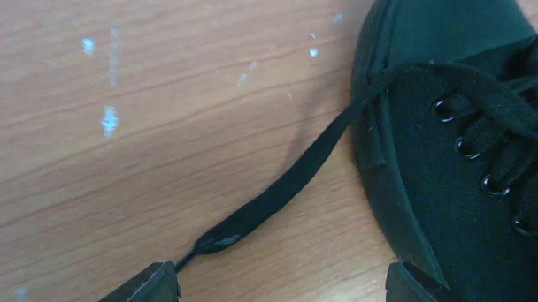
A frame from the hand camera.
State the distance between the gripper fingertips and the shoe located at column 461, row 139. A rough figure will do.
3 in
